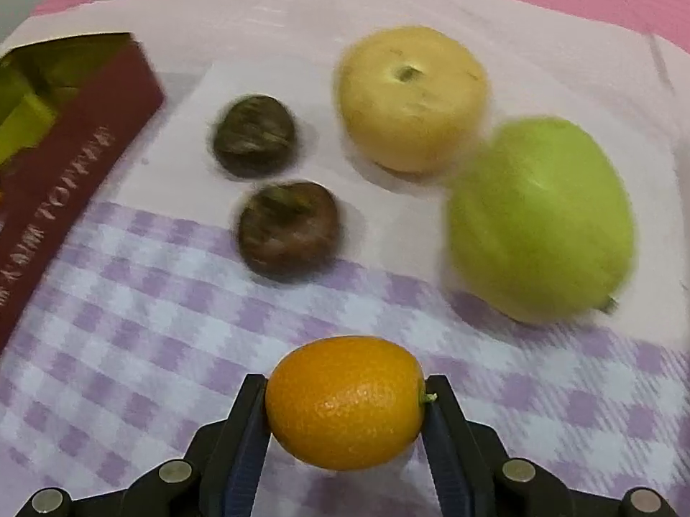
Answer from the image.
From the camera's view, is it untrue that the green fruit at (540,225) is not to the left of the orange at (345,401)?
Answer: no
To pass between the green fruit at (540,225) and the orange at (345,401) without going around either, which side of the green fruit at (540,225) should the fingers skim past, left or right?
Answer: left
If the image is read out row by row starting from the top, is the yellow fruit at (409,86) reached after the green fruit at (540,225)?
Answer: no
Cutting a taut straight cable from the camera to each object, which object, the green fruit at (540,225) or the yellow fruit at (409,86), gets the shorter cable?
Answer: the green fruit
